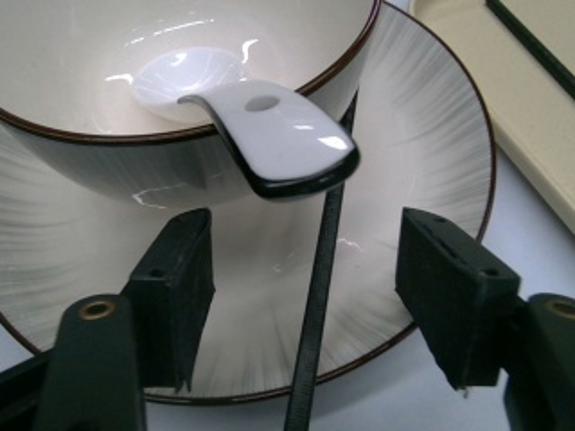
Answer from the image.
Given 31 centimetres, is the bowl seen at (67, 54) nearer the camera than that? yes
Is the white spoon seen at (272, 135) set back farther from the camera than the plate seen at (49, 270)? no
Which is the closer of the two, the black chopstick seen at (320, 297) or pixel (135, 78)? The black chopstick seen at (320, 297) is closer.
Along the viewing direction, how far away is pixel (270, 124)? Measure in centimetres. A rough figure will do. It's roughly 6 centimetres from the lens.
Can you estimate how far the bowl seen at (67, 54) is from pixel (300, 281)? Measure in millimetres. approx 111 millimetres
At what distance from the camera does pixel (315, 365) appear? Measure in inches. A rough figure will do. Roughly 4 inches.
